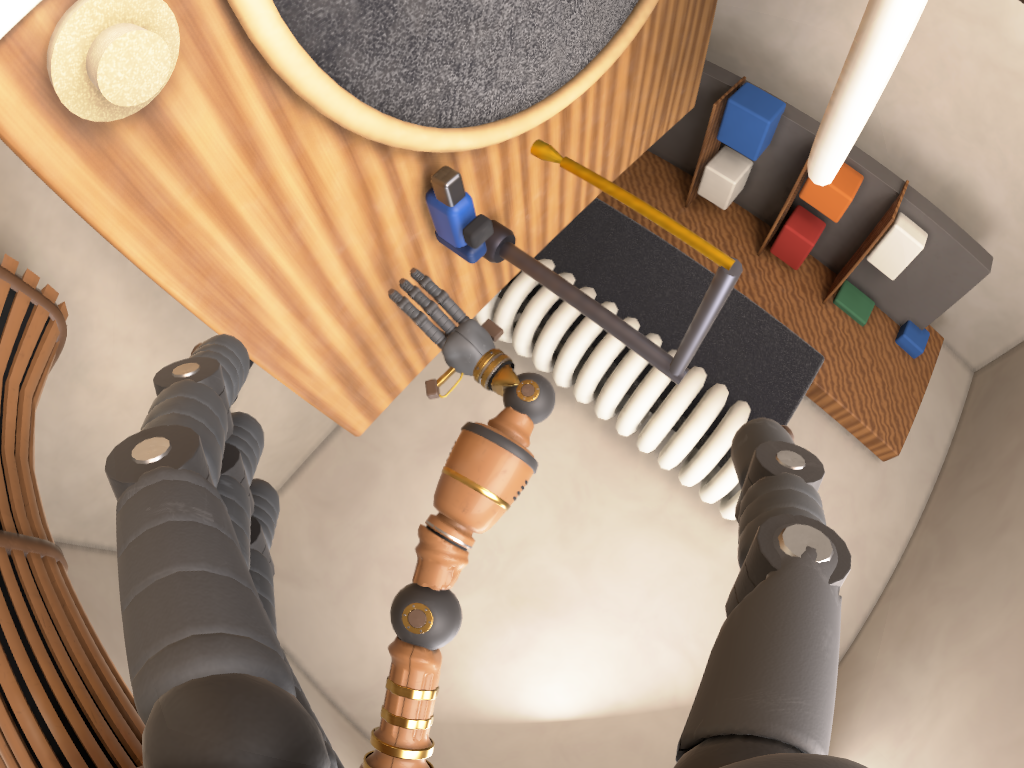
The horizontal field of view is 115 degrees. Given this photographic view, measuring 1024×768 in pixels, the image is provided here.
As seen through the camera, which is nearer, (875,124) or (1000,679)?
(1000,679)

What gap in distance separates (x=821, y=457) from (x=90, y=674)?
275.4cm

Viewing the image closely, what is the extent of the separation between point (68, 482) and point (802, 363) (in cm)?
284.2

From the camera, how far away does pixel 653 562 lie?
2.12 m

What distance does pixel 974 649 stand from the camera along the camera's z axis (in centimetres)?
107.5

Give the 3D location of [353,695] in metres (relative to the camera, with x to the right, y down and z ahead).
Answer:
(-0.743, 1.460, 2.001)

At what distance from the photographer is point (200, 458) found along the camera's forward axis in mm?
69

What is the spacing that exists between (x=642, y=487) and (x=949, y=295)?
5.960 feet

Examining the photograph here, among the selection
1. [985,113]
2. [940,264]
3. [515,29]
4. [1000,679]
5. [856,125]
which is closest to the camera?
[856,125]

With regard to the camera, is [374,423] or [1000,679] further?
[374,423]

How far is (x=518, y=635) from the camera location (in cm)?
206.2

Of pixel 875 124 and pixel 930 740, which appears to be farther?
pixel 875 124

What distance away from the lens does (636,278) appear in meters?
2.14

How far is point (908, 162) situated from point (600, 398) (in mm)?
1957

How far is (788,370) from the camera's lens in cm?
193.5

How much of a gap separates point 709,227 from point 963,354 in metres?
1.84

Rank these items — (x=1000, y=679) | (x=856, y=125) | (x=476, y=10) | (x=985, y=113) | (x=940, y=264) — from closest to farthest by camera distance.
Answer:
(x=856, y=125), (x=476, y=10), (x=1000, y=679), (x=985, y=113), (x=940, y=264)

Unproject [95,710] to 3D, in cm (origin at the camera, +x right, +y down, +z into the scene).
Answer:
(-52.9, 41.5, 39.6)

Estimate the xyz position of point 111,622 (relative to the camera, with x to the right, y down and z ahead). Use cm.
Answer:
(-137.6, 81.9, 123.2)

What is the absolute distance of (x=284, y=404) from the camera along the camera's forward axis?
201.9cm

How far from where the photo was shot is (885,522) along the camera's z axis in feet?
6.71

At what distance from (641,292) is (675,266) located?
0.22 meters

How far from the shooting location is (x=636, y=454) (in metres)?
2.30
